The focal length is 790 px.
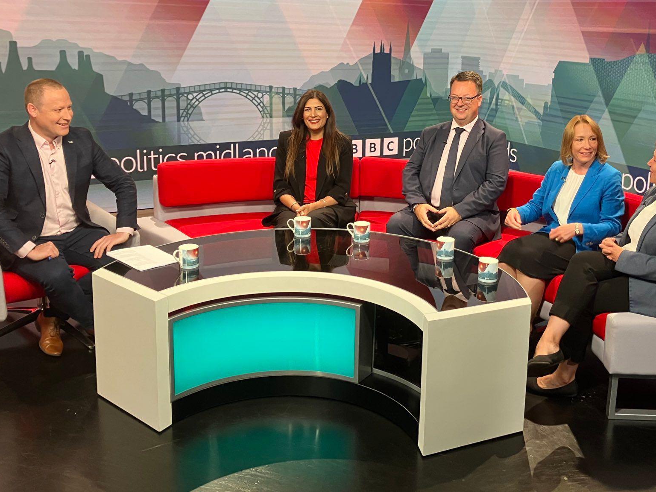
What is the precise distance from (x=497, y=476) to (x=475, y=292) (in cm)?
76

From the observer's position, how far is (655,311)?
3509mm

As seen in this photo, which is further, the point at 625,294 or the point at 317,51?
the point at 317,51

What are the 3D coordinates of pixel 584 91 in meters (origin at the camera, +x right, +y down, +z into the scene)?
(1.95, -1.18, 5.95)

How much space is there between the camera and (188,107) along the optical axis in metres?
6.35

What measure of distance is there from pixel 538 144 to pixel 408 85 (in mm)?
1390

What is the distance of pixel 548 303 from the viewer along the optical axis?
161 inches

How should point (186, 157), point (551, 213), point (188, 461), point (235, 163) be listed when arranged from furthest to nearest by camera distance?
point (186, 157) > point (235, 163) > point (551, 213) > point (188, 461)

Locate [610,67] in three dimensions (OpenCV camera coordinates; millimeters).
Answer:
(2074, -1309, 5718)

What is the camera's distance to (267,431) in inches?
137

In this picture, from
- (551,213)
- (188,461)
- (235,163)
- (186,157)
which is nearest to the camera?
(188,461)

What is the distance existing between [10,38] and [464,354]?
13.6 feet

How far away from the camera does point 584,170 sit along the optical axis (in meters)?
4.21

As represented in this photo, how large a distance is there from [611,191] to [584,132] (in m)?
0.34

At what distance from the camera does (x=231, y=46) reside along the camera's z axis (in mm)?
6362

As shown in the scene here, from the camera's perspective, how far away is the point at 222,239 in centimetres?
401

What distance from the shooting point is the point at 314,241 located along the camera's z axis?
4041 millimetres

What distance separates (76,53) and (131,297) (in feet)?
10.3

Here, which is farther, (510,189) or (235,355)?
(510,189)

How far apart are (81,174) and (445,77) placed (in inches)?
152

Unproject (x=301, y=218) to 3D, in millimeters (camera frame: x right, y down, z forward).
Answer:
(-134, -144, 4063)

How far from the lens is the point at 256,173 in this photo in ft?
17.2

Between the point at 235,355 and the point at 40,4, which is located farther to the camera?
the point at 40,4
